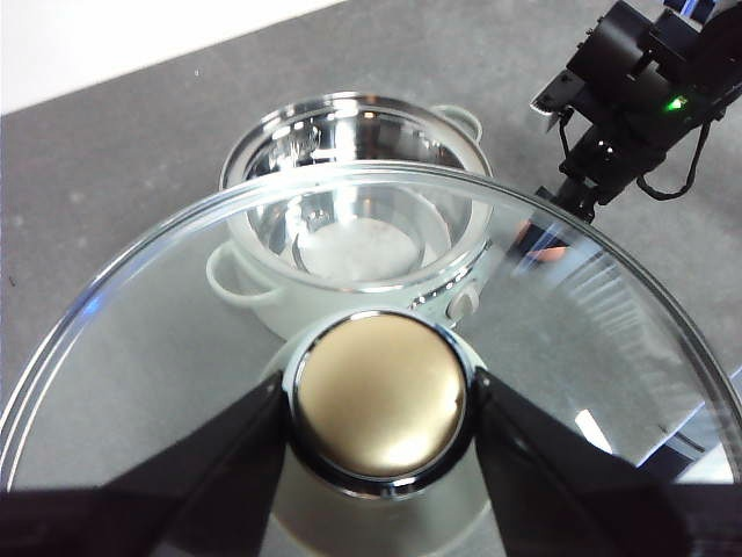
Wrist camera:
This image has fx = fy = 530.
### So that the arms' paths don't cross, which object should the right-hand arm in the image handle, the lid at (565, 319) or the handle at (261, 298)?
the lid

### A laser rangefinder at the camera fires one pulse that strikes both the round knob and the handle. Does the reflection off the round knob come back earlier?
yes

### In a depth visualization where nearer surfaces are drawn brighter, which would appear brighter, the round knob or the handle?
the round knob

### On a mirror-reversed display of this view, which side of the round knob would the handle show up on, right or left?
right

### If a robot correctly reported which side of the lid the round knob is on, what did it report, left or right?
left

